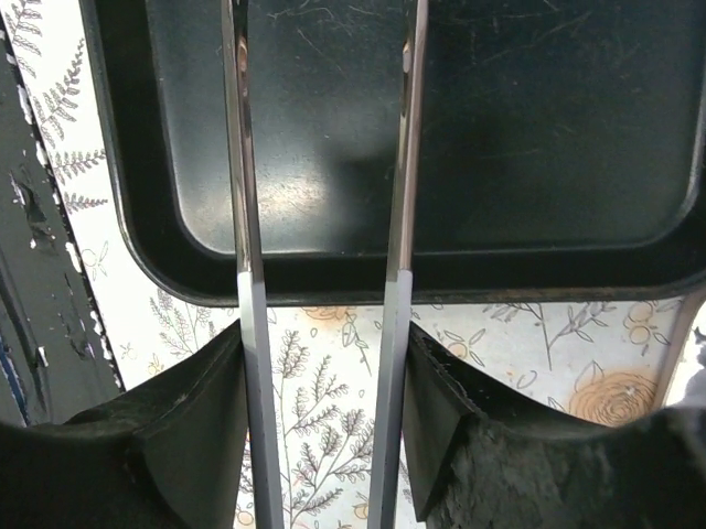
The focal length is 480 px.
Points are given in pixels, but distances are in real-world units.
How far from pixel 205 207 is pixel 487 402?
0.531 ft

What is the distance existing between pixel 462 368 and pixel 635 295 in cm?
11.3

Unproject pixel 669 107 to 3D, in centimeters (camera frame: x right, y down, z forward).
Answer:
(11.7, -5.8, 18.3)

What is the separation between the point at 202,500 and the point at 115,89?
0.160 meters

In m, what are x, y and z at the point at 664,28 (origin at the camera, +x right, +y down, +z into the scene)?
(0.111, -0.085, 0.176)

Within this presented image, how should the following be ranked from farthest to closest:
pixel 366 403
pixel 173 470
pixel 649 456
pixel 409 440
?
pixel 366 403 → pixel 409 440 → pixel 173 470 → pixel 649 456

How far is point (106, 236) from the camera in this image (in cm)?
21.8

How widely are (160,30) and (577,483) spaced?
21.1 cm

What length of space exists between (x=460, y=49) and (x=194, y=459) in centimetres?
17.0

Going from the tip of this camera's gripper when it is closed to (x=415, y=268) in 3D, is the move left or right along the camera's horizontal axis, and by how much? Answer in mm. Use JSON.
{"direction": "right", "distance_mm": 34}

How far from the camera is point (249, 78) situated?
193 mm

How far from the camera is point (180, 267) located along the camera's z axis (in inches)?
7.90

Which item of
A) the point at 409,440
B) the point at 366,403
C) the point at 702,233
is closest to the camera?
the point at 409,440

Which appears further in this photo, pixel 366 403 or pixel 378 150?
pixel 366 403

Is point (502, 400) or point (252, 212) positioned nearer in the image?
point (502, 400)

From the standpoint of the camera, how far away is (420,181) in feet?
0.650

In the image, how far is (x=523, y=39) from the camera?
18.1 centimetres

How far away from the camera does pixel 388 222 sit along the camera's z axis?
20.3cm

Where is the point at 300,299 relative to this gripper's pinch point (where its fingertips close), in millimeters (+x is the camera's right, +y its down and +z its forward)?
(-12, -6, 41)

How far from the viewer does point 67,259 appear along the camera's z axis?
0.222m

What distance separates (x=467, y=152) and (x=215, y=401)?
0.144 meters

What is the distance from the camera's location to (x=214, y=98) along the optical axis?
7.71 inches

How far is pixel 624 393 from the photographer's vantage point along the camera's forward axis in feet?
0.702

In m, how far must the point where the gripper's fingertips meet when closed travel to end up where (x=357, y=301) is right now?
0.041

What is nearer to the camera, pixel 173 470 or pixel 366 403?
pixel 173 470

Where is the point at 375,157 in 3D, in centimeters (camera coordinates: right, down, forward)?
(0.9, -4.4, 19.7)

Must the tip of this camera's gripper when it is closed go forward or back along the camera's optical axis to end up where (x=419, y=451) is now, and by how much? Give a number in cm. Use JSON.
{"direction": "back", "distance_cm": 4.4}
